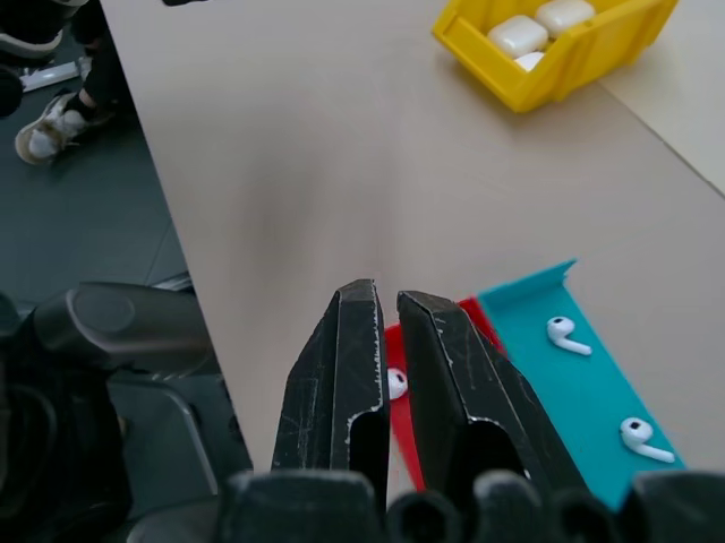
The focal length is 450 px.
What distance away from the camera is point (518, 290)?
279 mm

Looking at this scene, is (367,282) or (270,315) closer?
(367,282)

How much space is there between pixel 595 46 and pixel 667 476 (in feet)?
1.271

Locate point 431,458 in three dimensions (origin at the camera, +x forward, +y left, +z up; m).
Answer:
(0.071, -0.012, -0.030)

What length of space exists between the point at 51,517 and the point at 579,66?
0.566m

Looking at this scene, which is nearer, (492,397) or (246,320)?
(492,397)

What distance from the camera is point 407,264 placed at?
312 mm

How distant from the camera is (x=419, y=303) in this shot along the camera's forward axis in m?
0.083

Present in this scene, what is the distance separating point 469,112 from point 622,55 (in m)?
0.145

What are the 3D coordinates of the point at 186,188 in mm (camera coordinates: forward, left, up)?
(355, 137, 66)

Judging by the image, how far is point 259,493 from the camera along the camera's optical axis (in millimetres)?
46

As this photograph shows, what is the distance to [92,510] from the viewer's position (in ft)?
1.246

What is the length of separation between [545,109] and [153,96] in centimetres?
35.0

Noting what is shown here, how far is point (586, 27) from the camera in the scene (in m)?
0.323

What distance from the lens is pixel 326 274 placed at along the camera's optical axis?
12.26 inches

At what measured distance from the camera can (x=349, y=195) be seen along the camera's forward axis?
34.5cm

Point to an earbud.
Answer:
(395,381)
